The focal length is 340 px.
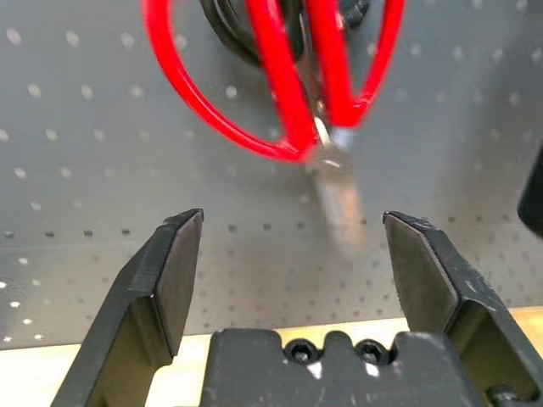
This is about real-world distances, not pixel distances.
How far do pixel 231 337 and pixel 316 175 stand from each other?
15.3 centimetres

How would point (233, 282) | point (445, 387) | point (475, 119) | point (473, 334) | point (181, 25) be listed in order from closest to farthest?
point (445, 387)
point (473, 334)
point (181, 25)
point (475, 119)
point (233, 282)

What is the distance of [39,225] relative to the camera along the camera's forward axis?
0.666 feet

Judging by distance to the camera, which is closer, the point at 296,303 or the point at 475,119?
the point at 475,119

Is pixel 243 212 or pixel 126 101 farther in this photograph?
pixel 243 212

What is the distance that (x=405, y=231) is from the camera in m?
0.112

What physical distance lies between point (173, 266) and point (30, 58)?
128 millimetres

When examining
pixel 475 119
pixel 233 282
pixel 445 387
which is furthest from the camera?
pixel 233 282

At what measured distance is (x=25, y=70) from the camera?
15.3 centimetres

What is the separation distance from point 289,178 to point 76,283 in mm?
168

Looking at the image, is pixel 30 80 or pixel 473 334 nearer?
pixel 473 334

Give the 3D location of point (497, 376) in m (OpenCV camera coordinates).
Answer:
(0.050, 0.038, 0.072)

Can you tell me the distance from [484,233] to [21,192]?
323mm

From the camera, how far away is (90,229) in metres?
0.209

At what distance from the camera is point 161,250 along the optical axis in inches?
3.67

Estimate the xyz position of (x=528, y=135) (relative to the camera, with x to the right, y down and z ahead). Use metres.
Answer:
(0.166, -0.044, 0.213)

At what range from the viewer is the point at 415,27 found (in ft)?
0.535

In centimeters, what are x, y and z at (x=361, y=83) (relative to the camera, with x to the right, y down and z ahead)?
(4.9, -6.4, 17.6)

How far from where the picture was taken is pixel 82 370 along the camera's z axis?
61mm

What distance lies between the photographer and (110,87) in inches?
6.36

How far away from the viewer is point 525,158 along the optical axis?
0.737 ft

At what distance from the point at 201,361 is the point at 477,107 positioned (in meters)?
0.285
